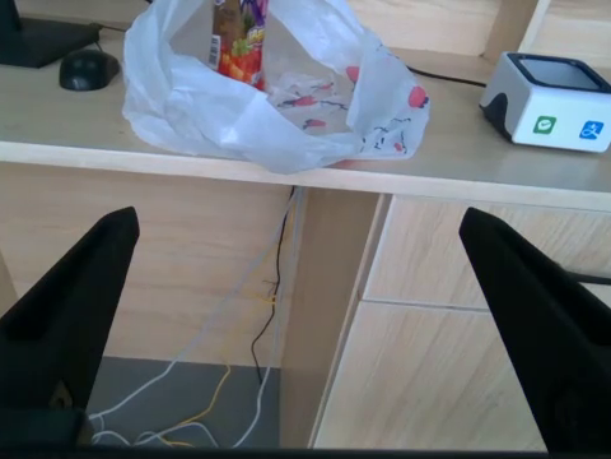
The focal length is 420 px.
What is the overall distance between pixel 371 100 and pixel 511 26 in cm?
45.1

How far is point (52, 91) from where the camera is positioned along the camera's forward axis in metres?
0.433

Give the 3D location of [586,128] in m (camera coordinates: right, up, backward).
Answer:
(0.274, 0.099, -0.438)

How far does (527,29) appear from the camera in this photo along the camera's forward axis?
67.3cm

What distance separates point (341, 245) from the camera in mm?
529

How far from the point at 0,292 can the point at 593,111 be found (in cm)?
121.3

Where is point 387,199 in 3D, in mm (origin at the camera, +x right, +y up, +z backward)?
(72, 26, -386)

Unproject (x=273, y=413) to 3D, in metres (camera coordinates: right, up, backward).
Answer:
(-0.092, -0.512, -1.153)

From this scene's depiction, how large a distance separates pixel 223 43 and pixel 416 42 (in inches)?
18.37

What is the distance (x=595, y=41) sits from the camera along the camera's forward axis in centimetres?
78.3

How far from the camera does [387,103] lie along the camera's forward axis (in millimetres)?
398

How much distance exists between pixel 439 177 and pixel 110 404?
112.0cm

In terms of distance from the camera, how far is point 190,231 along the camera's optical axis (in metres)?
0.967

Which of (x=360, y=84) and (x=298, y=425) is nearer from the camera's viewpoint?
(x=360, y=84)

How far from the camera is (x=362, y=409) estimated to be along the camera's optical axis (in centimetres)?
57.4

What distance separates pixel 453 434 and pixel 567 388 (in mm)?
607

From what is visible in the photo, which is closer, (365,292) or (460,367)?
(365,292)

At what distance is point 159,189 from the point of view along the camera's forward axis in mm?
898

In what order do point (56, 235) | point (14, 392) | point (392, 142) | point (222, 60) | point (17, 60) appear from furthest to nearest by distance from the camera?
point (56, 235) > point (17, 60) > point (222, 60) > point (392, 142) > point (14, 392)

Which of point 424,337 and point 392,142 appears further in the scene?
point 424,337

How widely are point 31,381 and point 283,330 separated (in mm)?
1103

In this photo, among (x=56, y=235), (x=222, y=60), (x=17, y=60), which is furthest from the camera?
(x=56, y=235)

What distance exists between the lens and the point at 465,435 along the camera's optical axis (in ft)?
2.020
